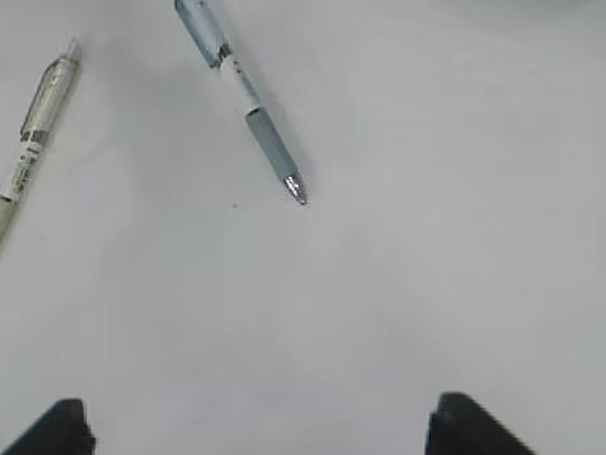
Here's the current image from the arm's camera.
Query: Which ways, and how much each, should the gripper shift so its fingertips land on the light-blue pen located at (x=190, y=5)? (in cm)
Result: left 2.8 cm, up 2.3 cm, forward 34.2 cm
